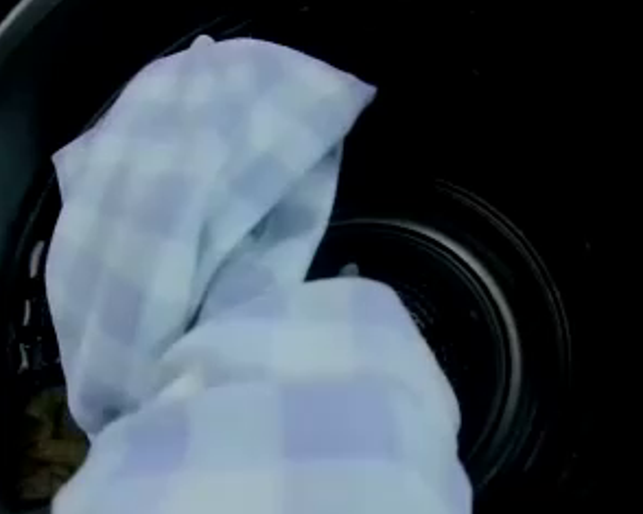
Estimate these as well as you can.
Operator: Could you estimate how far point 497,318 is from the camera in centimeters? No need to be exact. Return JSON.
Robot: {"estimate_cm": 47}
Operator: Need depth of point 475,261 from the camera. Measure in centimeters. No need to be exact. Return JSON.
Robot: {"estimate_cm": 49}
Operator: Give the 3D distance separating point 475,261 and point 547,296. Measure in centimeters. No need to be exact. Return JSON.
Robot: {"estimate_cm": 11}
